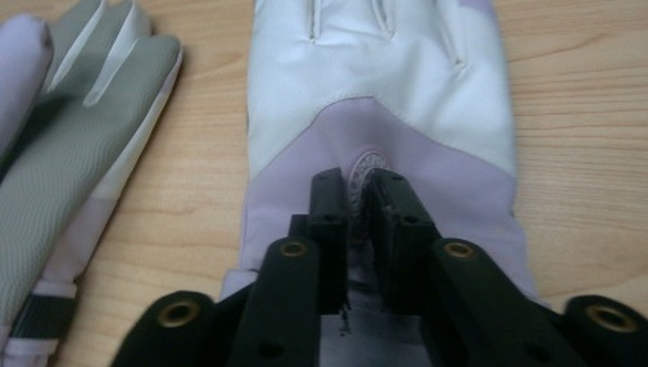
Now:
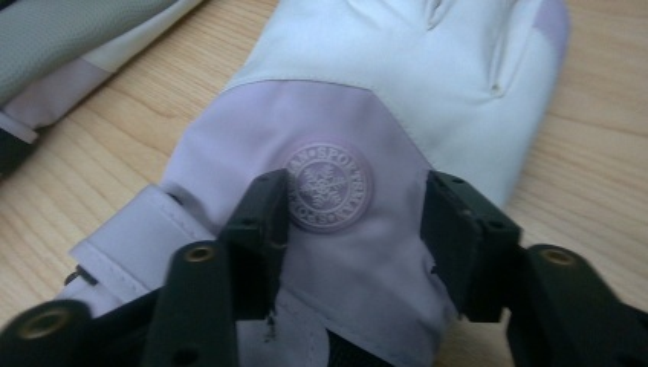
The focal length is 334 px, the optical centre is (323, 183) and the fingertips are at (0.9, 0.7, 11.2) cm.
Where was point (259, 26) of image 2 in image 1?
[229, 100]
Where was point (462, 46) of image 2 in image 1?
[419, 38]
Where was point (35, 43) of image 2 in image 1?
[47, 204]
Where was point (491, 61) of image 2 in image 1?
[444, 43]
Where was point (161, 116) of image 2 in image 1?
[182, 215]
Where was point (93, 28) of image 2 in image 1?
[90, 166]
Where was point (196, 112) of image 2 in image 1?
[213, 196]
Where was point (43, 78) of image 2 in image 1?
[66, 231]
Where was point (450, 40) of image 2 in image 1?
[409, 36]
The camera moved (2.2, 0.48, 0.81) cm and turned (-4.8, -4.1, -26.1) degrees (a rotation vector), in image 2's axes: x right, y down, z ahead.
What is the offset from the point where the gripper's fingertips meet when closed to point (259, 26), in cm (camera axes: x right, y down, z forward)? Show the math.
In image 1: (229, 100)
Lens distortion: small
With the camera's turn undone = (229, 100) rotated by (4.8, 4.1, 26.1) degrees = (304, 43)
Shift in x = 304 - 259 = 45 px
Pixels from centre = 304 - 323 = -19 px
Depth = (focal length · move right - pixels from centre · move ahead) / shift = (334 · 2.2 - (-19) · 0.81) / 45 = (734.8 - (-15.39)) / 45 = 750.19 / 45 = 16.7 cm
Right of the camera = (x - centre x) · depth / focal length = (259 - 323) · 16.7 / 334 = -3.2 cm
Down from the camera = (y - centre y) · depth / focal length = (26 - 183) · 16.7 / 334 = -7.9 cm
From the fingertips = (right, down, depth) - fingertips = (-3.2, -7.9, 16.7) - (0.9, 0.7, 11.2) = (-4.1, -8.6, 5.5) cm
If I closed now, would that point be between the fingertips? no
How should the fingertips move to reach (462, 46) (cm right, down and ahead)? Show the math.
In image 1: (419, 38)
Lens distortion: small
With the camera's turn undone = (419, 38) rotated by (4.8, 4.1, 26.1) degrees = (513, 67)
Shift in x = 513 - 462 = 51 px
Pixels from centre = 513 - 323 = 190 px
Depth = (focal length · move right - pixels from centre · move ahead) / shift = (334 · 2.2 - 190 · 0.81) / 51 = (734.8 - 153.9) / 51 = 580.9 / 51 = 11.4 cm
Right of the camera = (x - centre x) · depth / focal length = (462 - 323) · 11.4 / 334 = 4.7 cm
Down from the camera = (y - centre y) · depth / focal length = (46 - 183) · 11.4 / 334 = -4.7 cm
From the fingertips = (right, down, depth) - fingertips = (4.7, -4.7, 11.4) - (0.9, 0.7, 11.2) = (3.8, -5.4, 0.2) cm
If I closed now, would that point be between the fingertips? no
